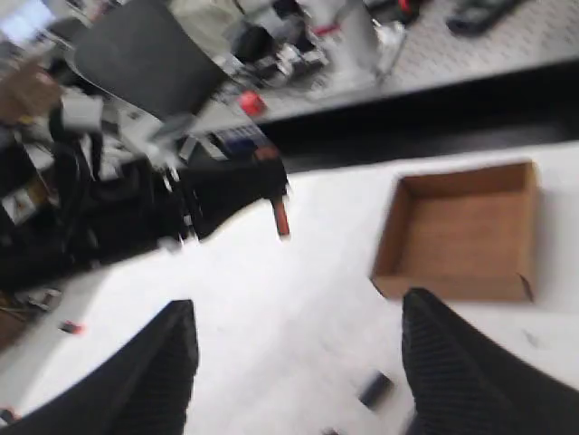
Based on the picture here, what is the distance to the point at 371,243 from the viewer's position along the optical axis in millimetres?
572

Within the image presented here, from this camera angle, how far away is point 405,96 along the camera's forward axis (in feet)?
2.25

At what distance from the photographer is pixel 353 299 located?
531 mm

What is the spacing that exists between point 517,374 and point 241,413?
1.608 feet

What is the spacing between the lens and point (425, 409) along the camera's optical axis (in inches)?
3.91

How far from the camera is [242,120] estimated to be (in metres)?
0.90

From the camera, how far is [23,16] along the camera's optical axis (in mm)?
3212

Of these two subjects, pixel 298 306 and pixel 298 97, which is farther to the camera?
pixel 298 97

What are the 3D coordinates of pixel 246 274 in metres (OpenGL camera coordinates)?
(-0.066, -0.112, -0.656)

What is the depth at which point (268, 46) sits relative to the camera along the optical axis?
1045 mm

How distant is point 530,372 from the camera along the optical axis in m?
0.08

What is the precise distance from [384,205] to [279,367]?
0.820 ft

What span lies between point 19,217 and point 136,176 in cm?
7.9

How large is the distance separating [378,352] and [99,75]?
1395 mm

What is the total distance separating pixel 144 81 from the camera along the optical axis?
1.63 meters

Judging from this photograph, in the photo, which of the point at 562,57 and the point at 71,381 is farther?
the point at 71,381

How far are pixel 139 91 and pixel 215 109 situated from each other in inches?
29.20

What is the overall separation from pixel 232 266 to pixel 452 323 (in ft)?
1.97

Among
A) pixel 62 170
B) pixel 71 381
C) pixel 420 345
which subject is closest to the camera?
pixel 420 345

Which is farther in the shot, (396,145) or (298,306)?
(396,145)

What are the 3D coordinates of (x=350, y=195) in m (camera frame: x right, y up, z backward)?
(0.087, 0.005, -0.653)

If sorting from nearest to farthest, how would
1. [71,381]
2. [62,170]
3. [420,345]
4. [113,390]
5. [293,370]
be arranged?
[113,390], [420,345], [62,170], [293,370], [71,381]

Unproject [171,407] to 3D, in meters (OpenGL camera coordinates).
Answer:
(-0.026, -0.044, -0.095)
